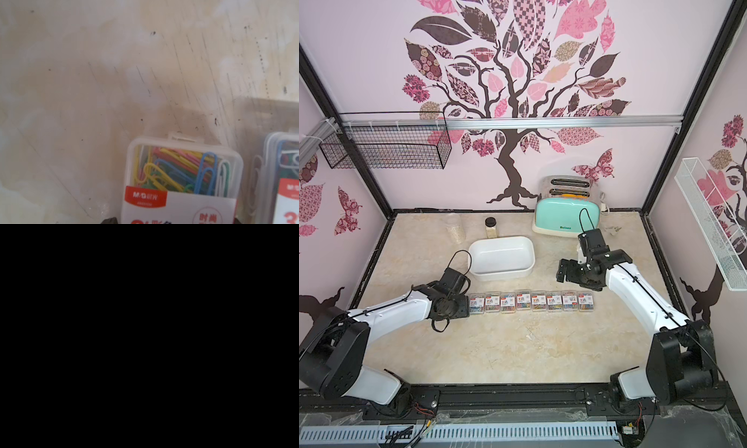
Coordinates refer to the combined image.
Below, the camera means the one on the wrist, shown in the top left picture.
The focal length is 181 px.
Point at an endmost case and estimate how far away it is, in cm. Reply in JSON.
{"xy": [179, 196], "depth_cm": 7.3}
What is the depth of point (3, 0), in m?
0.088
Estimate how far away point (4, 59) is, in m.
0.091
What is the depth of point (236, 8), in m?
0.090
